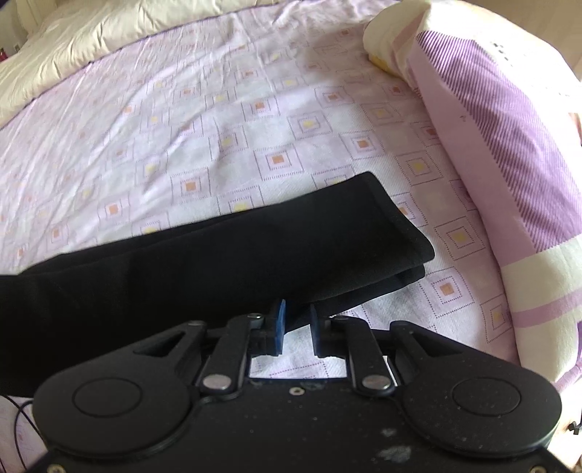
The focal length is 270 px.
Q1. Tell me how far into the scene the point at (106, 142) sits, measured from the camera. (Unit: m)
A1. 0.268 m.

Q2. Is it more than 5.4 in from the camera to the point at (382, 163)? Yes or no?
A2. Yes.

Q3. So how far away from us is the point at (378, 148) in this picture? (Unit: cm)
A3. 25.1 cm.

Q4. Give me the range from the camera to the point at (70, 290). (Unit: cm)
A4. 18.9 cm.

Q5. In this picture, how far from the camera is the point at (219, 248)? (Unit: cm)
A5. 21.2 cm.

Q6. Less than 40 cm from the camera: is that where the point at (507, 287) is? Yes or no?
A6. Yes.

